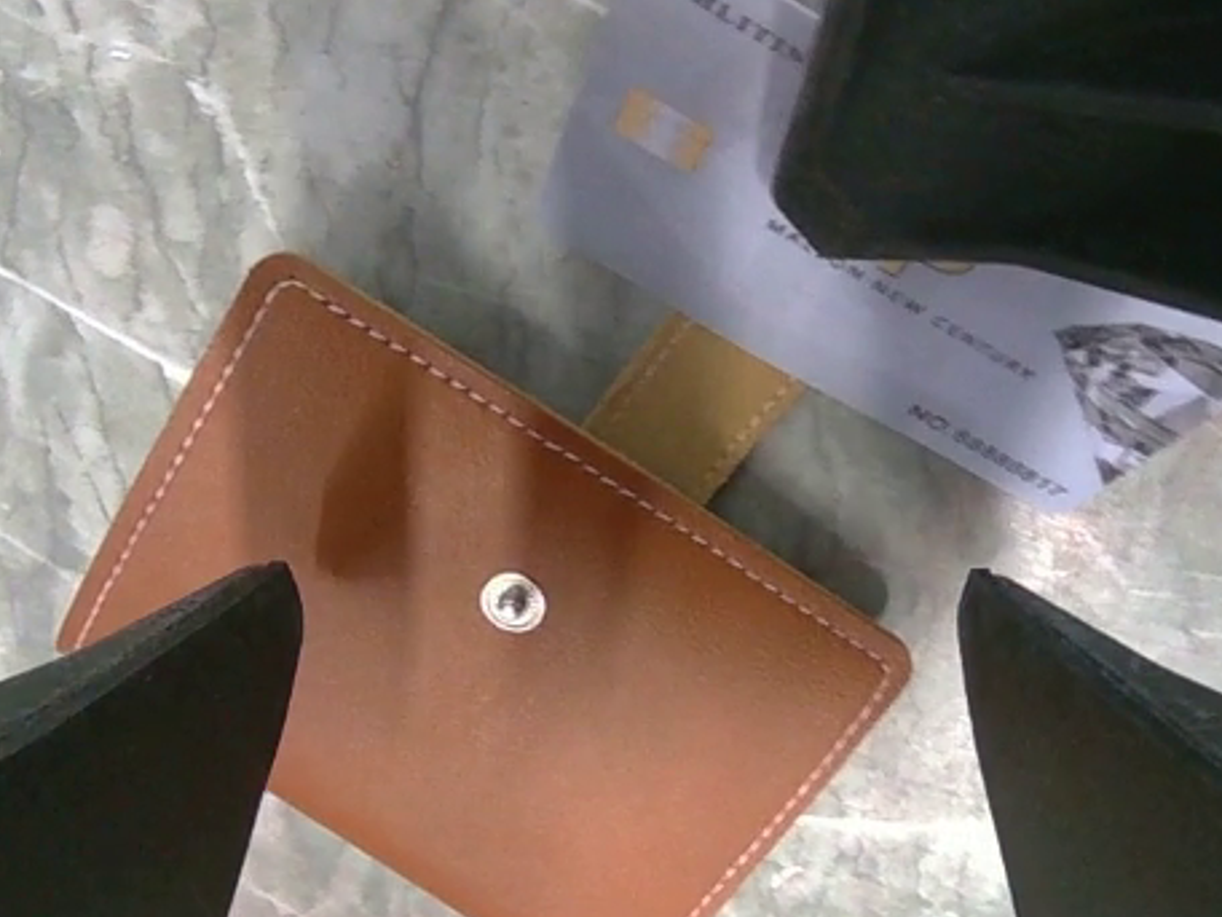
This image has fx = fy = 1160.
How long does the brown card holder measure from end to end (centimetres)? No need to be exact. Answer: 10
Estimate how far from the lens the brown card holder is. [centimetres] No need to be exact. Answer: 17
